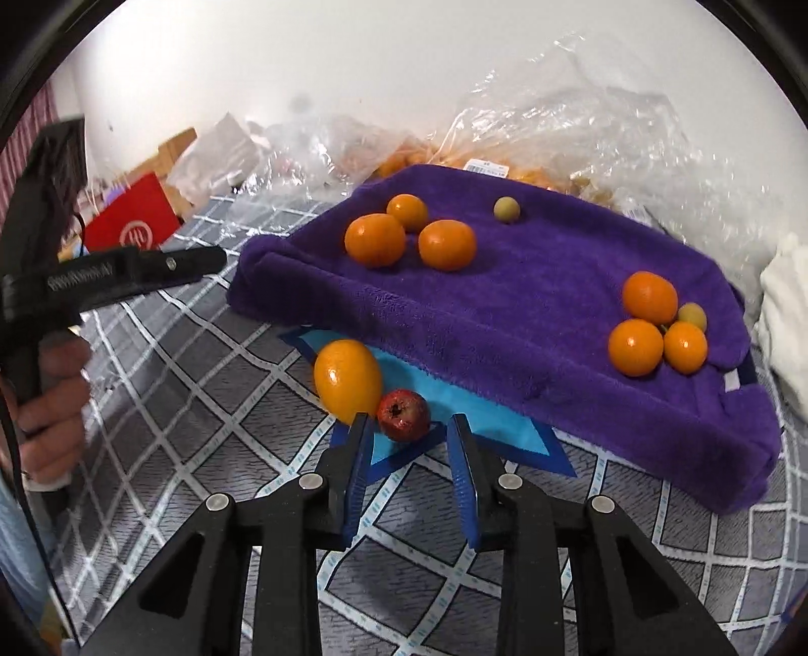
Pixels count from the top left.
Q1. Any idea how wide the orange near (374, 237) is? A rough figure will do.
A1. 42 mm

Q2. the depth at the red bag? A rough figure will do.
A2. 494 mm

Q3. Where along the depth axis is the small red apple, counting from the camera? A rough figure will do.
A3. 126 mm

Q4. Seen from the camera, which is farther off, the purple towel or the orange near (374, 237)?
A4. the orange

